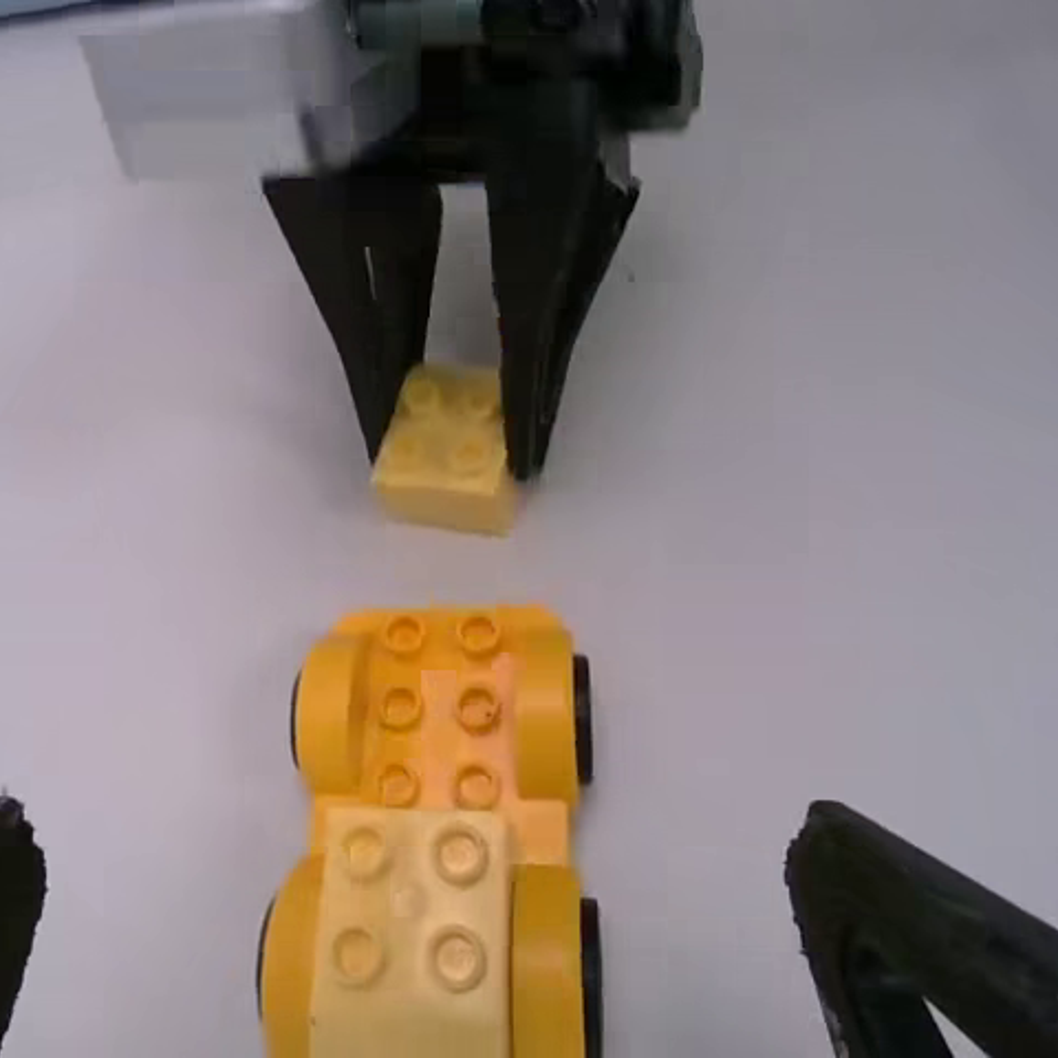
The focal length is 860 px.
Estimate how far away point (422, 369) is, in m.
0.223
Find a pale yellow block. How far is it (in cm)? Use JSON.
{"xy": [413, 915], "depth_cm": 14.1}
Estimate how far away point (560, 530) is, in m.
0.217
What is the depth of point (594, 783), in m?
0.185
